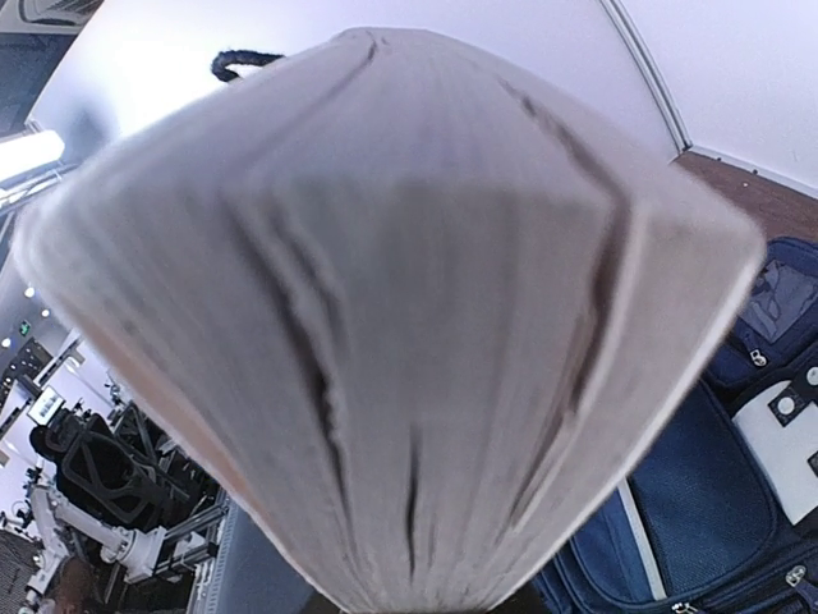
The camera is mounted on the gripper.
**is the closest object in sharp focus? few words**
No, it's soft and blurry

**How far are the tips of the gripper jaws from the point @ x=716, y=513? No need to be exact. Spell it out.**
twenty-eight centimetres

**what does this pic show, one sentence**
A close-up of what looks like a thick book's page edges, with dark blue zippered fabric items on the right and a lab-like room on the left.

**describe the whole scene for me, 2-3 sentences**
A thick block of pale pages, looks like a book seen from its page edges, fills most of the view right in front of the camera. Dark blue fabric items with zippers, probably bags or a backpack, sit at the lower right next to a white piece with dark patches. At the lower left there's a room with a black mesh-type chair, white robotic-looking equipment and bright ceiling lights, with a white wall or panel behind the pages.

